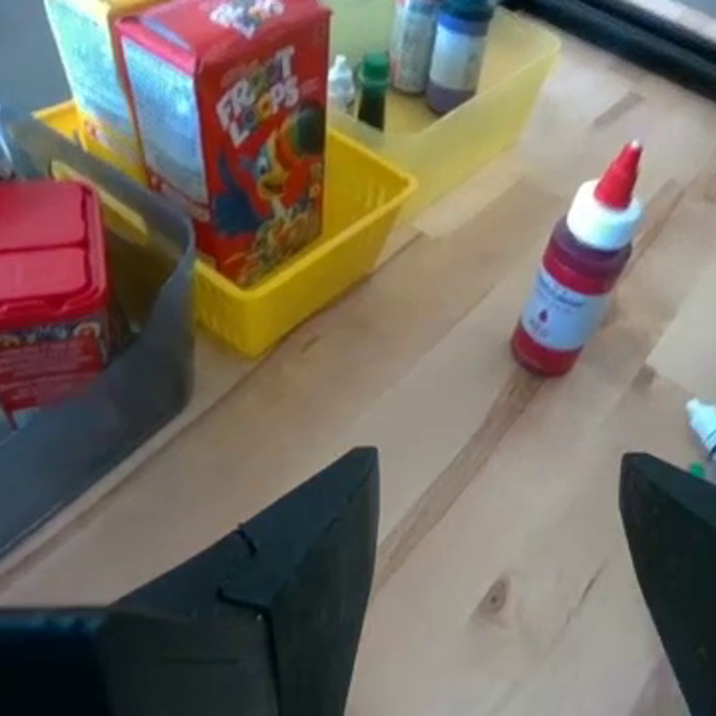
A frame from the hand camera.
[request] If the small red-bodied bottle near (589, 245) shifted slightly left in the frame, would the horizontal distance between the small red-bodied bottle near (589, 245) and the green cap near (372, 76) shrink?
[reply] yes
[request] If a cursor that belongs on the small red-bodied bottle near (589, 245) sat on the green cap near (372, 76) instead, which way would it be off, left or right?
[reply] left
